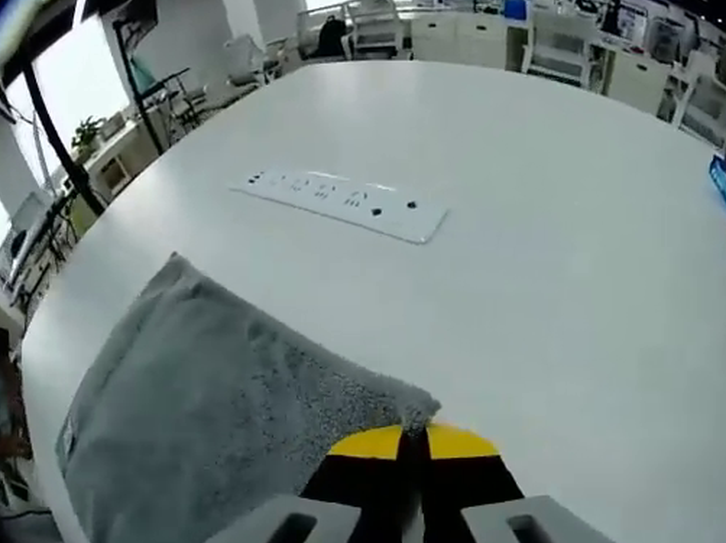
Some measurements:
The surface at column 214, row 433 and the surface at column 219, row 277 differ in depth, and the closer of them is the surface at column 214, row 433.
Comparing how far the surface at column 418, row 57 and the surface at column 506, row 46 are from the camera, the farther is the surface at column 418, row 57.
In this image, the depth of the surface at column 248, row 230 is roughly 31.8 centimetres.
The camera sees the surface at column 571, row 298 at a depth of 19.3 centimetres.
